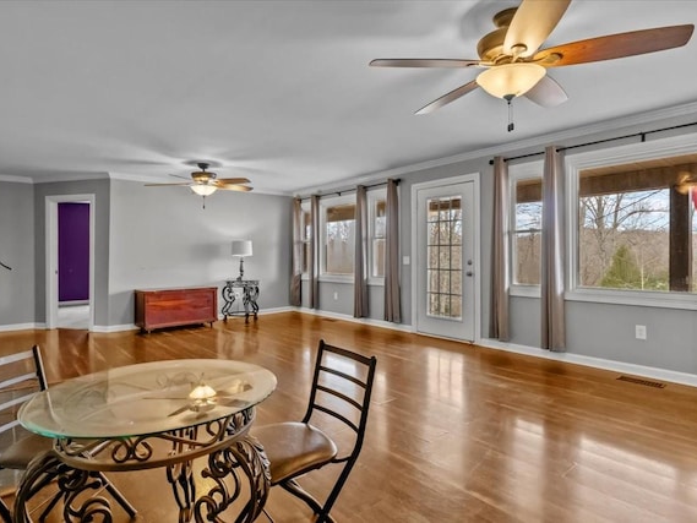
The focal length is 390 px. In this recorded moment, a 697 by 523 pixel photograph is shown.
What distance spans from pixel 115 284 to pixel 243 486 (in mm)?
5225

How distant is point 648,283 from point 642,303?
0.21m

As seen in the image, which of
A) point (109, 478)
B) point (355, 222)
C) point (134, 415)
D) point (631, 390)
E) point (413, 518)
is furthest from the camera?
point (355, 222)

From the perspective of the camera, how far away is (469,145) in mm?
4793

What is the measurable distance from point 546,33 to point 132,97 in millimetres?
3000

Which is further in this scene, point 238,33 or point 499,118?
point 499,118

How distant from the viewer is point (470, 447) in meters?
2.43

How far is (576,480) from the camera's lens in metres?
2.08

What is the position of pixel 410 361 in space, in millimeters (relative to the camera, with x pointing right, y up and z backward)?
(685, -1109, -4364)

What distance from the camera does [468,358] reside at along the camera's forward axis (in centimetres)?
449

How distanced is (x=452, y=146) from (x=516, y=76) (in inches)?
107

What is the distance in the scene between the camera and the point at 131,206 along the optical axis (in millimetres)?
6251

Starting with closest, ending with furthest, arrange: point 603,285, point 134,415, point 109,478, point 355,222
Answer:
point 134,415 → point 109,478 → point 603,285 → point 355,222

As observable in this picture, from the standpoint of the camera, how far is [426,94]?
3225mm

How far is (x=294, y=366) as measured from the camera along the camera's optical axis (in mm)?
4181

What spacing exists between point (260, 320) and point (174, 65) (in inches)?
197

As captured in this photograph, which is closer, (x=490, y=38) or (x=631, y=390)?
(x=490, y=38)

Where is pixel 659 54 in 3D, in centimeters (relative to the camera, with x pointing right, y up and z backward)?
(206, 137, -266)

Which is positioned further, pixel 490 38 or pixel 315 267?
pixel 315 267

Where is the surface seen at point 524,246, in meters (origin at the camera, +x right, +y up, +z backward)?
(2.11, 0.17, -4.77)

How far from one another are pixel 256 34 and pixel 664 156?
3.80 meters

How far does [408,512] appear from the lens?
183cm

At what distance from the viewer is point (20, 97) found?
3.14 meters
